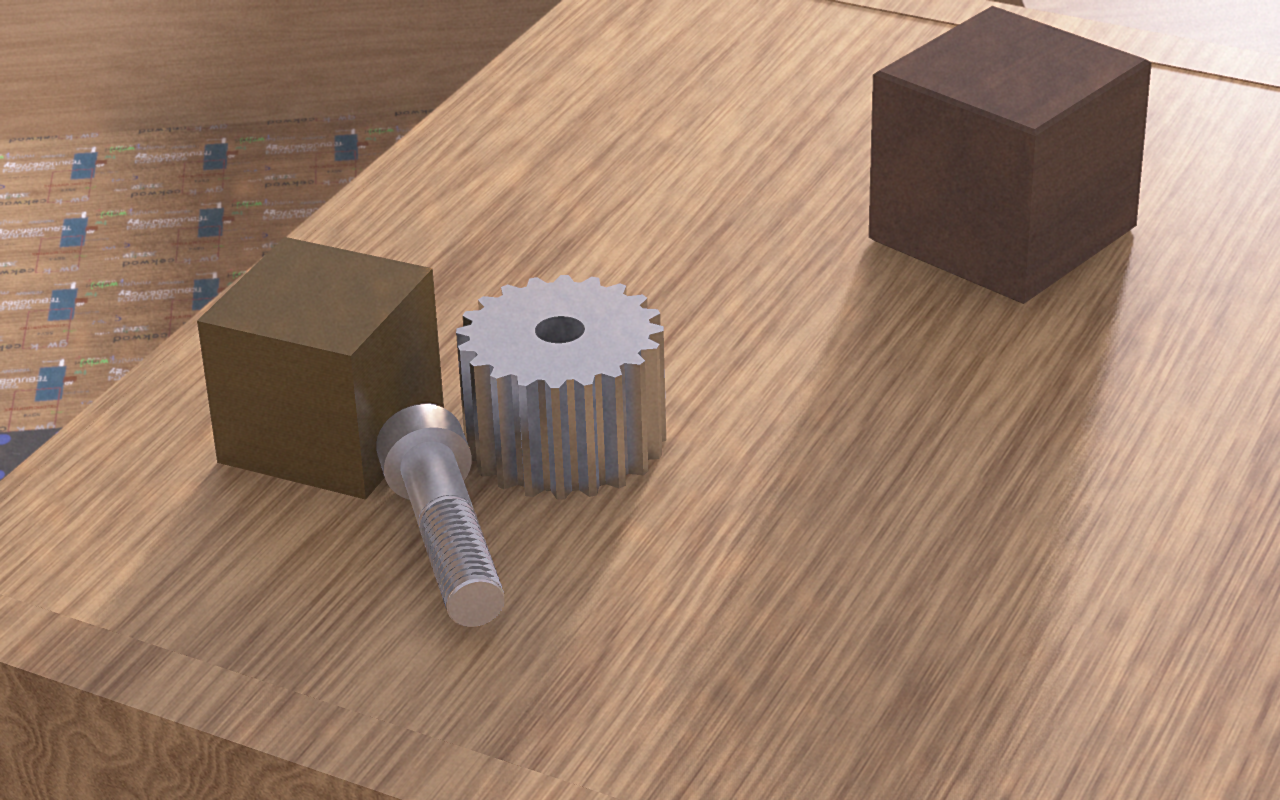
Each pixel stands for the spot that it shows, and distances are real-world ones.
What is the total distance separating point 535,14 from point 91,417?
2792mm

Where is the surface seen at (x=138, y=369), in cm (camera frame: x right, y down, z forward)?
(-9.5, -0.6, 50.3)

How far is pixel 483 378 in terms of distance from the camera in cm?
46.0

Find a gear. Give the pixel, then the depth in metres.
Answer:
[562,386], 0.453 metres

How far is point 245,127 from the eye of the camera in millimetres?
3274

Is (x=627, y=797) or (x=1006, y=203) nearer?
(x=627, y=797)

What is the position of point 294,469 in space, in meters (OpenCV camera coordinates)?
(-0.061, 0.012, 0.470)

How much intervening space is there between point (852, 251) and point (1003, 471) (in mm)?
79

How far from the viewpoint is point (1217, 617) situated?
0.434 m

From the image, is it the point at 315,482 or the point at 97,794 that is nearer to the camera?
the point at 97,794

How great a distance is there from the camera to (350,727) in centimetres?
41.7

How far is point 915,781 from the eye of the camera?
0.404m

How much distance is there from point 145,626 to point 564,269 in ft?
0.421

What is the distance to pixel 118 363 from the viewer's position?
284.5 cm

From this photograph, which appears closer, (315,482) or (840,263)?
(315,482)

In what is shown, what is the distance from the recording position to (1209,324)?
1.661 feet

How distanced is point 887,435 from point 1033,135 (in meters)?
0.063

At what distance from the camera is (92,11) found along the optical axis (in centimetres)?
318.1
